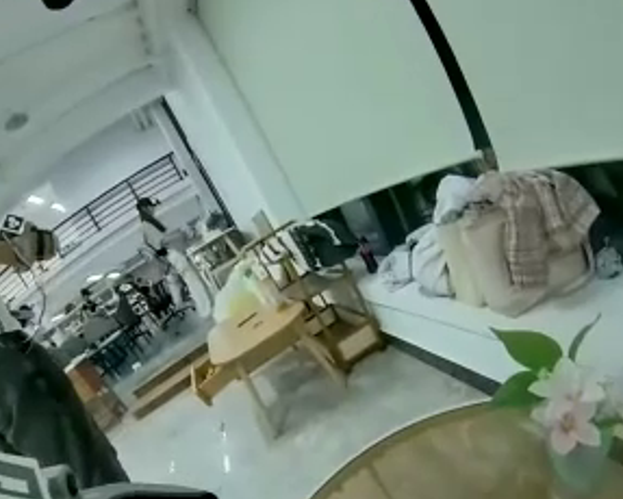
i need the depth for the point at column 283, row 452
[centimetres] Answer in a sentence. The camera sees the point at column 283, row 452 at a depth of 122 centimetres.
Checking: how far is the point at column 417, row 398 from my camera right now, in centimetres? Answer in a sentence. The point at column 417, row 398 has a depth from the camera of 113 centimetres.
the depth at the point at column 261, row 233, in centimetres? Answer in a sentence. The point at column 261, row 233 sits 311 centimetres from the camera.
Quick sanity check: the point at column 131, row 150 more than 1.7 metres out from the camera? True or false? true
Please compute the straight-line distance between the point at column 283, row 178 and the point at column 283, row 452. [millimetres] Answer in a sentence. The distance separating the point at column 283, row 178 and the point at column 283, row 452 is roughly 1801 millimetres.
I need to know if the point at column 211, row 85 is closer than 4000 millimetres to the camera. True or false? true
